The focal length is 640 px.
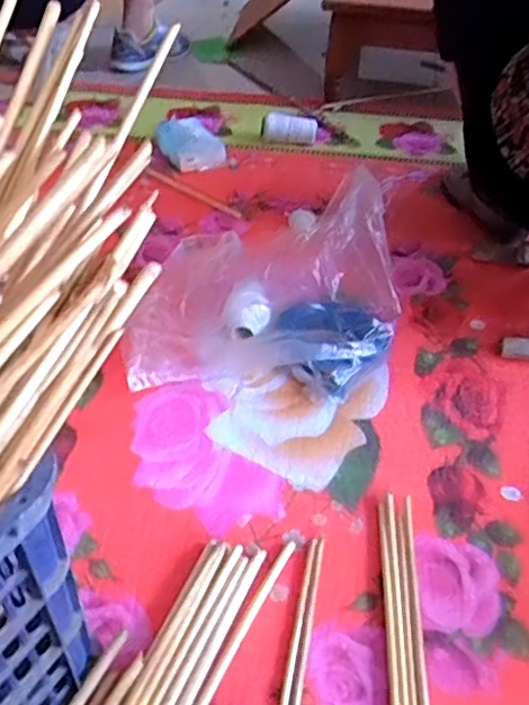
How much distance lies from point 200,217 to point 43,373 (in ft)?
2.622

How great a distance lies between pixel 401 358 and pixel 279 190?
50.0 cm

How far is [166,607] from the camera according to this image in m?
0.597

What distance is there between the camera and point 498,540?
66.4cm

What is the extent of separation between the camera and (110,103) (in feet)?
4.660

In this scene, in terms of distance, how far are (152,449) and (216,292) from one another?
0.833 ft

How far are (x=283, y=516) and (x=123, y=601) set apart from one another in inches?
7.22

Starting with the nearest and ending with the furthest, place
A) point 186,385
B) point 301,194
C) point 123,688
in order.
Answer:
point 123,688, point 186,385, point 301,194

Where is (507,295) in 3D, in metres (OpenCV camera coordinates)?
(0.349, -0.082, 0.923)

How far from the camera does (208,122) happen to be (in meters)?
1.401

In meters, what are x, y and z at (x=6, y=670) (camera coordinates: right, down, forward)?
(-0.174, 0.214, 0.425)

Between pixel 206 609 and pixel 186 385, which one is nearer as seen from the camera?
pixel 206 609

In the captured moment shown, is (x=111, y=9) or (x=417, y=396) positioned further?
(x=111, y=9)

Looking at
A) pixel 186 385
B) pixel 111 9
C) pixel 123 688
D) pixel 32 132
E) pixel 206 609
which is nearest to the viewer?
pixel 32 132

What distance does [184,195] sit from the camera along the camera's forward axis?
3.706ft

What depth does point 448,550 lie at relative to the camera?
65.5cm

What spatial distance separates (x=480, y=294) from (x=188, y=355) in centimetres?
46.4

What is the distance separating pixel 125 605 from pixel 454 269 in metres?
0.709

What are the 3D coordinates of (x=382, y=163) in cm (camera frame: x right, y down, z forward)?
(22.7, -36.5, 123.7)

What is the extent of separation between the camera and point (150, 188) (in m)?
1.160

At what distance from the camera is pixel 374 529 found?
2.181 feet

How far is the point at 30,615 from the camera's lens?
1.375 ft

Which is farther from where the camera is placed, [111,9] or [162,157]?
[111,9]
